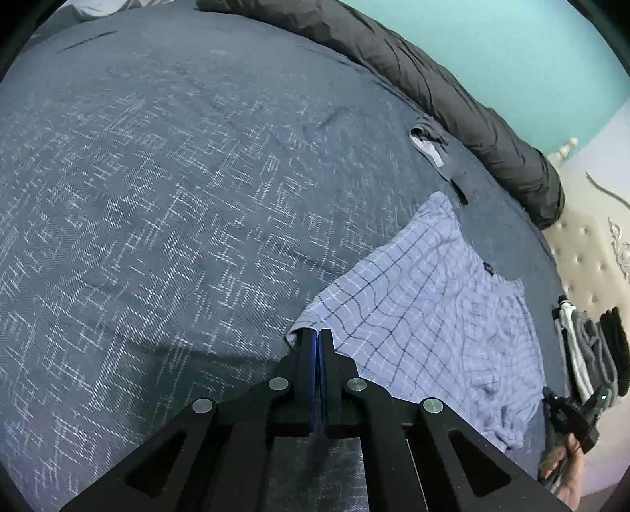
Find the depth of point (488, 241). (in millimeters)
Roughly 369mm
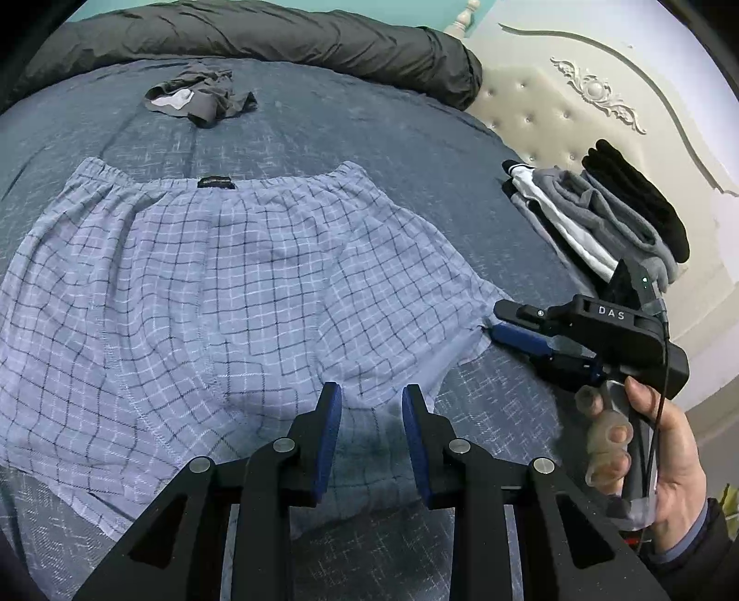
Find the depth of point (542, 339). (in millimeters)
Roughly 221mm
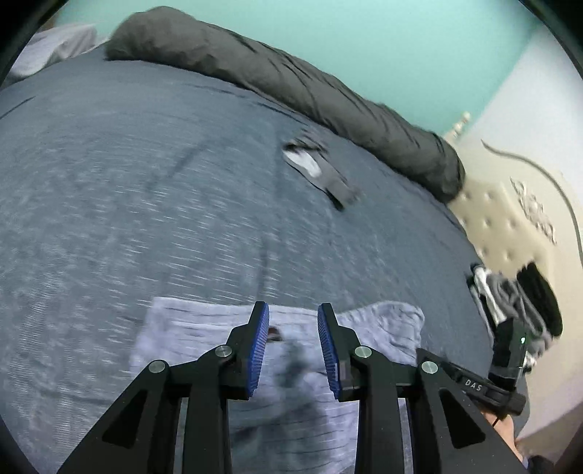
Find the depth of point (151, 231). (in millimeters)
Roughly 179mm
